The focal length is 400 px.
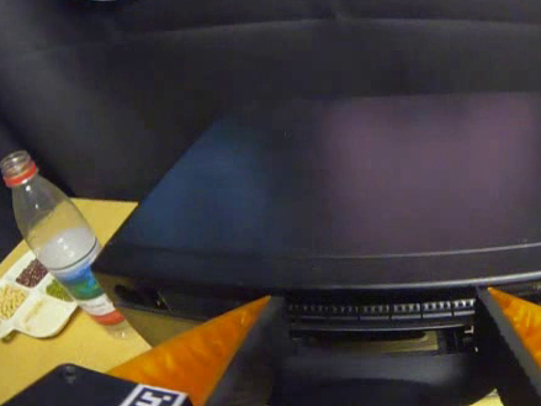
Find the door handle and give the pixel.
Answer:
(371, 391)

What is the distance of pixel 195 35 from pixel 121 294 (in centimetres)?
45.1

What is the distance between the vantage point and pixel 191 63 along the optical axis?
1.777 ft

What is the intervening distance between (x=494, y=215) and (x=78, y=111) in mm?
667

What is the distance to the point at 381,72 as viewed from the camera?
505mm

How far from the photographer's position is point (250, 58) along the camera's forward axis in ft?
1.717

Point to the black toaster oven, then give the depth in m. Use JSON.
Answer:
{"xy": [408, 188], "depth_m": 0.205}

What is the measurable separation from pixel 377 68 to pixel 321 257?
0.425 m

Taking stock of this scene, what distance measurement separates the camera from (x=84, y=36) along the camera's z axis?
0.534 meters

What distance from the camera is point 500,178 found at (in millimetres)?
194

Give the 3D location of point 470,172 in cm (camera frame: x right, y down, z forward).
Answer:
(11.2, -1.7, 20.5)

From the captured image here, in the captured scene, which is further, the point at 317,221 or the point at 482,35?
the point at 482,35

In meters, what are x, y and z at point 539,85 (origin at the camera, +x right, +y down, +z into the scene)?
(0.401, -0.193, 0.473)

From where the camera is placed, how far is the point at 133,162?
2.223 feet

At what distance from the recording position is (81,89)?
0.596 m

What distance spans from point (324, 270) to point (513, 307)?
7.7 centimetres

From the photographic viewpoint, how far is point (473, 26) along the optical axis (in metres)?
0.437

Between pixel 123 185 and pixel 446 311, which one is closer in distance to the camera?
pixel 446 311

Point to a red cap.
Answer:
[19,169]
